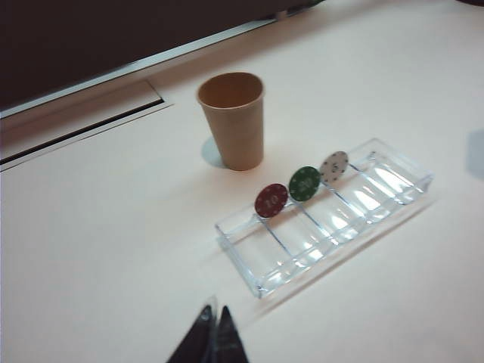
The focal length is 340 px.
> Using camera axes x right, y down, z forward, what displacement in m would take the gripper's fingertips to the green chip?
(0.066, -0.036, 0.252)
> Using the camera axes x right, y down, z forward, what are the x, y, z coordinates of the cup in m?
(-0.013, -0.062, 0.344)
